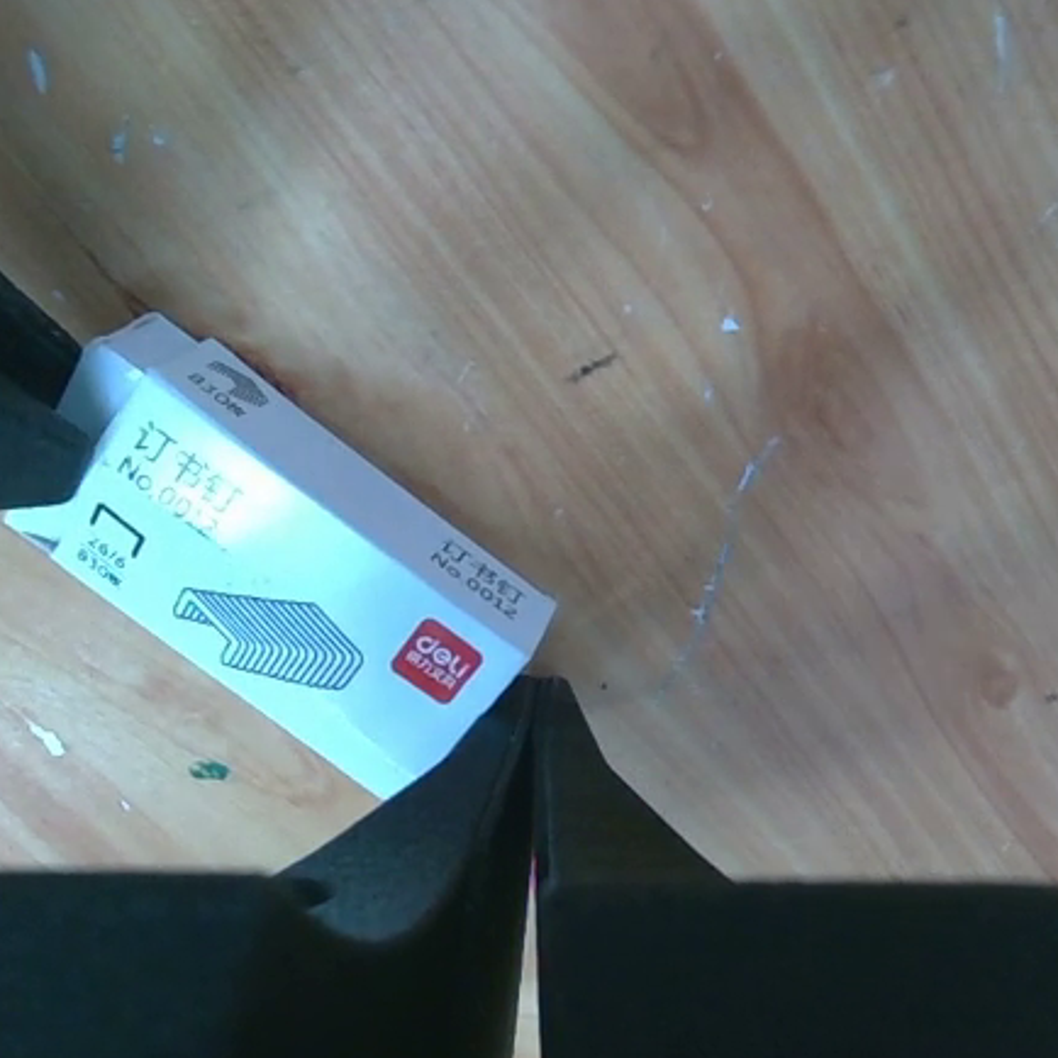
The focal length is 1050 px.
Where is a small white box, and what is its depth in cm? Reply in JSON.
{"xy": [240, 532], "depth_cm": 12.2}
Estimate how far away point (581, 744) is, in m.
0.113
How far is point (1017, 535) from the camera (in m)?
0.136
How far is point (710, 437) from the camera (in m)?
0.132
